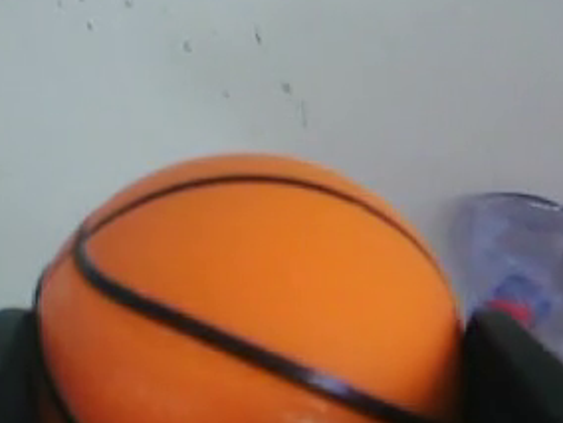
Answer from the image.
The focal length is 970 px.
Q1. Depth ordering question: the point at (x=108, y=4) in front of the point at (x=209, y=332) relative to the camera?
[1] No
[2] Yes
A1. [1] No

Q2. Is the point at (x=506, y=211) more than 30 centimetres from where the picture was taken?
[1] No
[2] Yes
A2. [1] No

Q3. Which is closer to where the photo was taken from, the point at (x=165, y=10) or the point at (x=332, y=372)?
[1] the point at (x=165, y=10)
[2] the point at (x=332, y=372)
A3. [2] the point at (x=332, y=372)

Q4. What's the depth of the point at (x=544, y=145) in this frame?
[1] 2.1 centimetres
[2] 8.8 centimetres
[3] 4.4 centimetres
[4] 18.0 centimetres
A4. [4] 18.0 centimetres

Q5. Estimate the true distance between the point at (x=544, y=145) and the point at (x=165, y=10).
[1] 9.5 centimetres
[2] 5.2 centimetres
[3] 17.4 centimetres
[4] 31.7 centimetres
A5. [1] 9.5 centimetres

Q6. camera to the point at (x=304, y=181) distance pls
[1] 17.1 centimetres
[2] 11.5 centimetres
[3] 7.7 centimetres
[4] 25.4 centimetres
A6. [2] 11.5 centimetres

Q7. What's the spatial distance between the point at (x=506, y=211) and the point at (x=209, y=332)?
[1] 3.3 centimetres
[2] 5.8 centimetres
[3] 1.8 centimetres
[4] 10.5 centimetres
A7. [4] 10.5 centimetres

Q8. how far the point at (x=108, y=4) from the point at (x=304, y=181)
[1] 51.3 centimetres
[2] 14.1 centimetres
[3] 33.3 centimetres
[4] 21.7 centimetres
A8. [2] 14.1 centimetres

